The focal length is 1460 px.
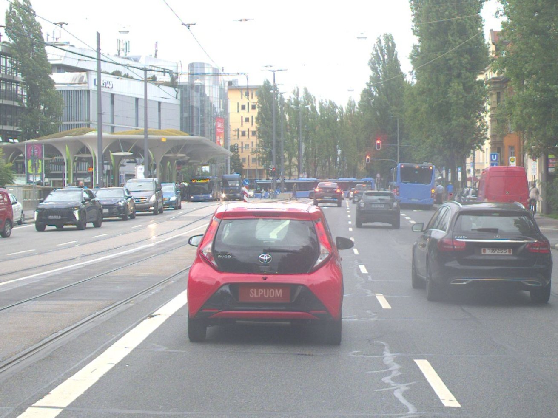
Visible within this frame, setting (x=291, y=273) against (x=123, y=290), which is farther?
(x=123, y=290)

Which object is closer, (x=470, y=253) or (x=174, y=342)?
(x=174, y=342)

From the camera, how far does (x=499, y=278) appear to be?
19747mm

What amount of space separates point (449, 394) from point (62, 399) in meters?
2.99

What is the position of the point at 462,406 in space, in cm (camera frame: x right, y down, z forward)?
(136, 146, 1080)

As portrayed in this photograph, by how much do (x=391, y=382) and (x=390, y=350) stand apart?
2556mm

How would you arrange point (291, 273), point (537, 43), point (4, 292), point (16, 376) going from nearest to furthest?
point (16, 376)
point (291, 273)
point (4, 292)
point (537, 43)

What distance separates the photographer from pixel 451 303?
20.4 m

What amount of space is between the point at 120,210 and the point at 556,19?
21535 millimetres

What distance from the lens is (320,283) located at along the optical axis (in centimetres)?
1438

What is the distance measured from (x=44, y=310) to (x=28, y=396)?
792 centimetres

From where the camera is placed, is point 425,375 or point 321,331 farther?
point 321,331

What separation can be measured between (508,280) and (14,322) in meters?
6.75

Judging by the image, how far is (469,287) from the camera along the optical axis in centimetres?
1978

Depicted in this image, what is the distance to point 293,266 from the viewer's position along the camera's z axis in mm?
14366

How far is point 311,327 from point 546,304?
7.36m

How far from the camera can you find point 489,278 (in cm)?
1977

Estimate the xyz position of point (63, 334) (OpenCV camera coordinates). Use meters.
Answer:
(-2.33, 1.35, 15.85)

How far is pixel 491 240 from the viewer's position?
20.2 meters

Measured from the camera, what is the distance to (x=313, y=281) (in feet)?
47.1

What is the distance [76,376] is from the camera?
39.5 ft

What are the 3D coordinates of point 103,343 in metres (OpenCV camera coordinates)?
(-1.77, 1.36, 14.85)

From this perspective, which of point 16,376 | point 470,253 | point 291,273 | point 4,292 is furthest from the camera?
point 4,292
